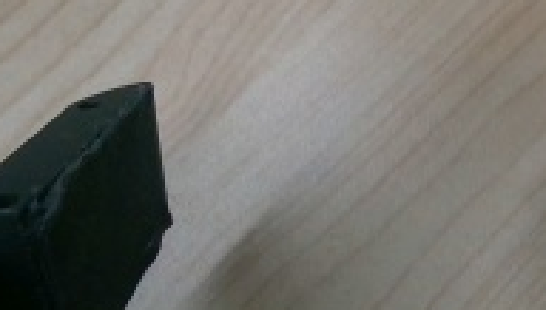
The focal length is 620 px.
depth from camera for point [291, 38]
In cm, please. Leave out the unit.
13.3
From the camera, how far is point [46, 248], in cm? Leave out the unit.
7.4
What's the range from the camera to point [29, 200], in cm? Leave out the unit.
7.4
Camera distance of point [32, 103], in cm? Leave out the unit.
14.1
What's the depth to point [282, 169], in cm? Leave out the unit.
12.2
how far away is point [46, 115] from the camera in this shot
In cm, please. Leave out the unit.
13.9
At what distance from the camera does point [191, 251] appear, in cm? Leave out the unit.
12.1
Distance of point [282, 169] relative to point [46, 115], in cm? Leave out the unit.
5.3
